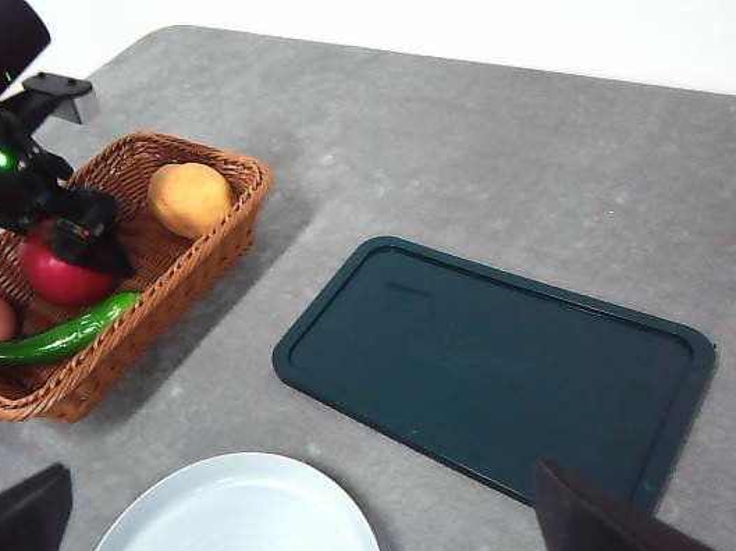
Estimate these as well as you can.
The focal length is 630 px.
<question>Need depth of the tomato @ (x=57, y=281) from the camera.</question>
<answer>50.7 cm</answer>
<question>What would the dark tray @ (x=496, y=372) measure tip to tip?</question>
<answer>26.6 cm</answer>
